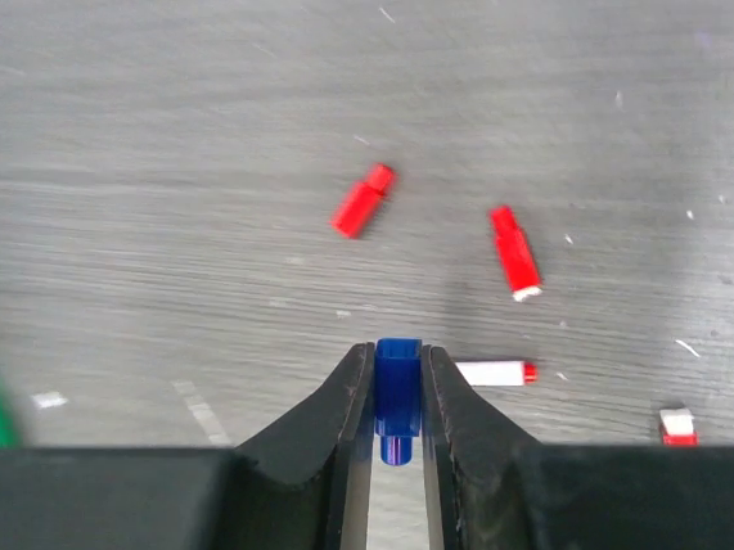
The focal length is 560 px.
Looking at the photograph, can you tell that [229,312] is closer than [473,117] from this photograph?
No

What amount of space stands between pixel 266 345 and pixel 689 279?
0.19 m

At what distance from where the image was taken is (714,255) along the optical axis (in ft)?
0.64

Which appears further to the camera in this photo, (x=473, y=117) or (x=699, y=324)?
(x=473, y=117)

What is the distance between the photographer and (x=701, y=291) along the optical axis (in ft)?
0.65

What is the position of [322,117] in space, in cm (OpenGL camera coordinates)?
(-1.9, 7.0, -25.1)

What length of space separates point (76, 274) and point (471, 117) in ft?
0.74

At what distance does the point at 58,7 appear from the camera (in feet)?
0.99

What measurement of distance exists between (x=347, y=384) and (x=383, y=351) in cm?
2.9

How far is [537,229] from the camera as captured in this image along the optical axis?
0.22 metres

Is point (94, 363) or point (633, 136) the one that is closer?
point (633, 136)

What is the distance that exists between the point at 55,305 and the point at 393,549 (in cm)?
22.5

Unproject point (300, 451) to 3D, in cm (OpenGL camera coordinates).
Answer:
(-0.9, -2.5, -7.7)

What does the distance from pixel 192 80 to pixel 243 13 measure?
0.04 metres

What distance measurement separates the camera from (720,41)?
19.1cm

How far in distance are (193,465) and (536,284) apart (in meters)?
0.19

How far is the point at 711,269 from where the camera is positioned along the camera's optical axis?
0.645 ft

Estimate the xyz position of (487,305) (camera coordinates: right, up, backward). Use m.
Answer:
(0.051, -0.013, -0.229)

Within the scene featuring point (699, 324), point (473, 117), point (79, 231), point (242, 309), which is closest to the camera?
point (699, 324)

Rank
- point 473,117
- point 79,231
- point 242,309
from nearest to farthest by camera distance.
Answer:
point 473,117 → point 242,309 → point 79,231

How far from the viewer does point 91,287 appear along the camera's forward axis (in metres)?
0.31

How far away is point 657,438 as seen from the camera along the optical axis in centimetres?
20.8

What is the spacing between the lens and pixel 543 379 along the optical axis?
0.22 meters
